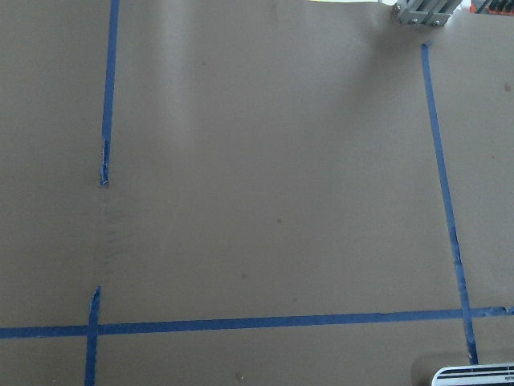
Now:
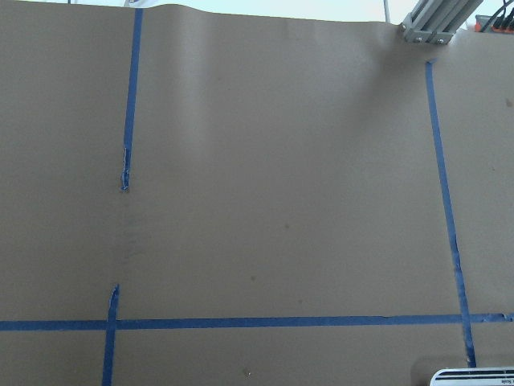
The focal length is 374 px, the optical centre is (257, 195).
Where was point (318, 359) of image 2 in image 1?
[314, 360]
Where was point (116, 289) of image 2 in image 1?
[97, 291]
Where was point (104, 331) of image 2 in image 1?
[84, 337]
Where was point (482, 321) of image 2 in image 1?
[483, 315]
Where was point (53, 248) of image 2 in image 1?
[27, 250]
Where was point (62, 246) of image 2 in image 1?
[37, 247]
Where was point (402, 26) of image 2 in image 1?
[397, 6]
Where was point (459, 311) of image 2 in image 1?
[460, 306]
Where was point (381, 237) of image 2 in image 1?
[378, 230]
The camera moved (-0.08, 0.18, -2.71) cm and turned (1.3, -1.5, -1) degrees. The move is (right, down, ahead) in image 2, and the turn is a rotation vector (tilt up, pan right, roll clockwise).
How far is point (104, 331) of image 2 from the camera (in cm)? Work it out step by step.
Match in image 1: (84, 337)
Lens distortion: small
Without the rotation = (84, 337) rotated by (-1.3, 1.5, 1) degrees = (92, 342)
Shift in x = 92 - 104 = -12 px
Pixels from centre = 92 - 257 = -165 px
Depth = (focal length * move right - pixels from centre * move ahead) / shift = (374 * (-0.08) - (-165) * (-2.71)) / (-12) = (-29.92 - 447.15) / (-12) = -477.07 / (-12) = 39.8 cm
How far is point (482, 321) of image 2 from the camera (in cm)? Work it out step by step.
Match in image 1: (483, 315)
Lens distortion: small
Without the rotation = (483, 315) rotated by (-1.3, 1.5, 1) degrees = (496, 331)
Shift in x = 496 - 482 = 14 px
Pixels from centre = 496 - 257 = 239 px
Depth = (focal length * move right - pixels from centre * move ahead) / shift = (374 * (-0.08) - 239 * (-2.71)) / 14 = (-29.92 - (-647.69)) / 14 = 617.77 / 14 = 44.1 cm
